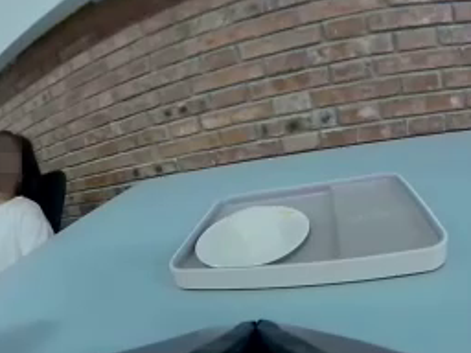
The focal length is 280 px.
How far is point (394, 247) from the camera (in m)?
0.280
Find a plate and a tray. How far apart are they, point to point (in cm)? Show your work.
Plate: pixel (258, 236), depth: about 37.9 cm
Tray: pixel (374, 228), depth: about 32.4 cm
Offset in the image plane: about 14.3 cm
Depth offset = 37.9 - 32.4 = 5.5 cm
Total distance = sqrt(offset in the image plane^2 + depth offset^2) = sqrt(14.3^2 + 5.5^2) = 15.3 cm
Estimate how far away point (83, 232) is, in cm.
61.7
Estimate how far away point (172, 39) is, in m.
0.801
